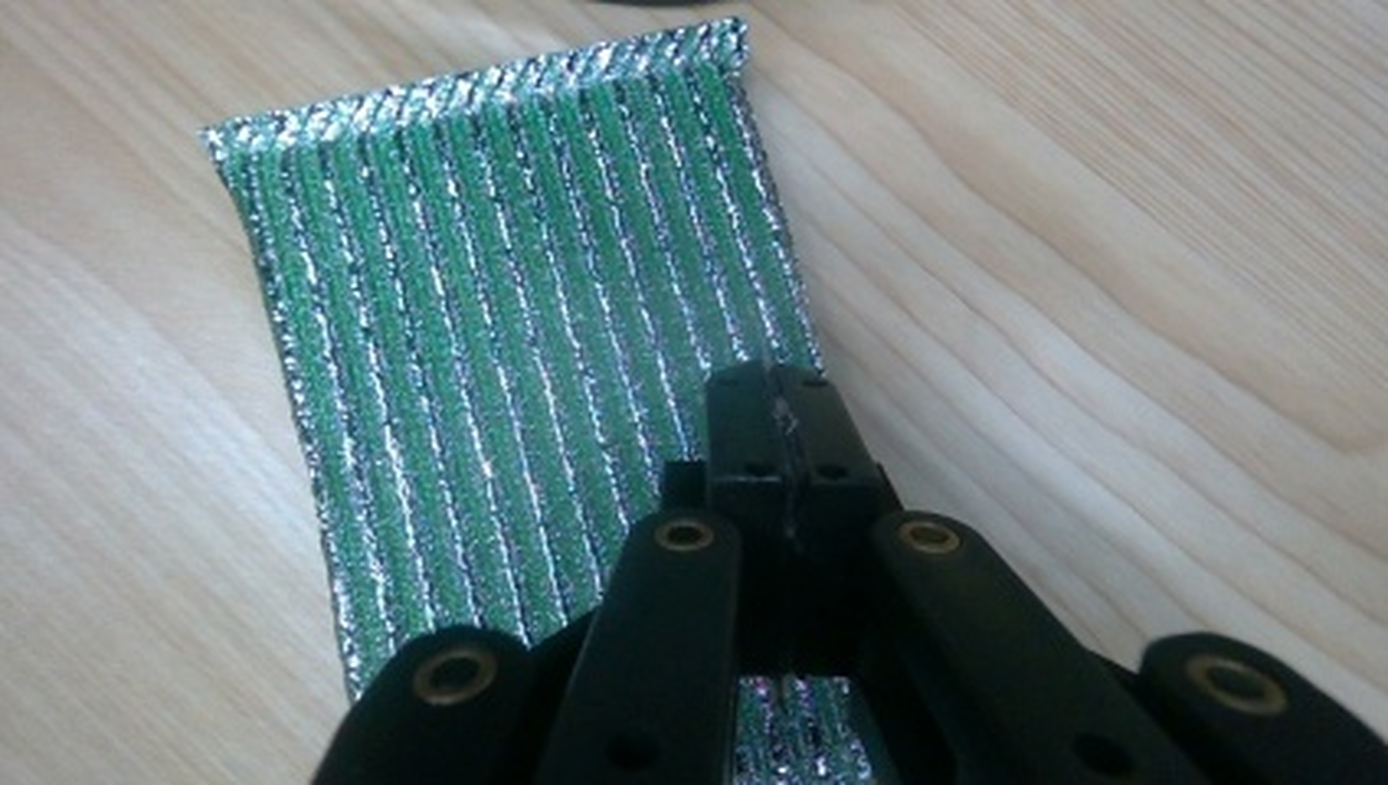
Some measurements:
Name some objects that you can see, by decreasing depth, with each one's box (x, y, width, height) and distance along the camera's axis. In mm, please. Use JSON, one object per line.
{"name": "green silver scouring pad", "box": [203, 20, 661, 762], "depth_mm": 128}
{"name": "black object", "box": [318, 363, 1070, 422], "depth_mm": 98}

